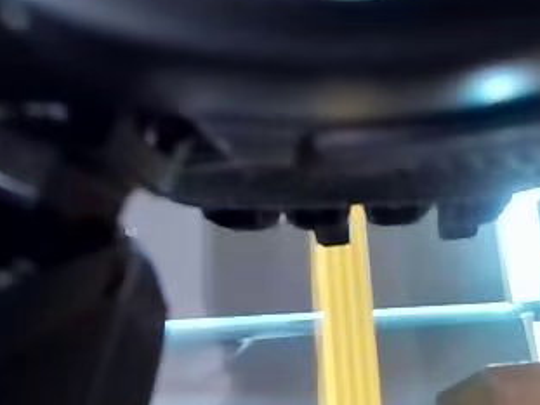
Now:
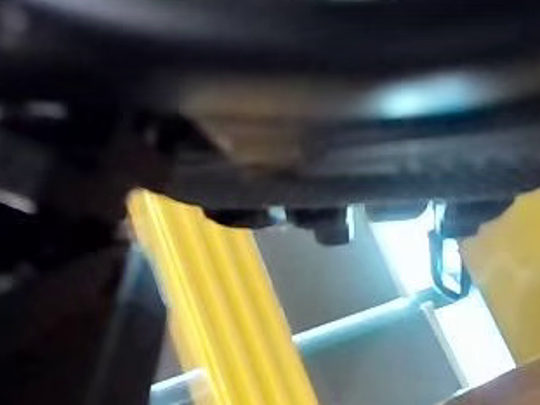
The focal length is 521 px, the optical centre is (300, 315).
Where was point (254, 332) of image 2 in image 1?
[350, 270]
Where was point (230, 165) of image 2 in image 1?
on the gripper
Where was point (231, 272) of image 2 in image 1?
hidden
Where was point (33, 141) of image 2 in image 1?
on the gripper
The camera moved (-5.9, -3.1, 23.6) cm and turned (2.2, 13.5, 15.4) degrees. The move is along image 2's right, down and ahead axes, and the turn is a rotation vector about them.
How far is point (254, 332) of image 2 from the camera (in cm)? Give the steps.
In image 1: (350, 270)
Lens distortion: small
With the camera's turn undone = (350, 270) rotated by (-2.2, -13.5, -15.4) degrees = (217, 295)
Shift in x = 217 - 254 = -37 px
Pixels from centre = 217 - 300 = -83 px
Depth = (focal length × move right - pixels from centre × move ahead) / shift = (521 × (-5.9) - (-83) × 23.6) / (-37) = (-3073.9 - (-1958.8)) / (-37) = -1115.1 / (-37) = 30.1 cm
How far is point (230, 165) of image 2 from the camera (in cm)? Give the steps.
In image 1: it moves with the camera, so can't triangulate
Estimated depth ≈ 6.8 cm
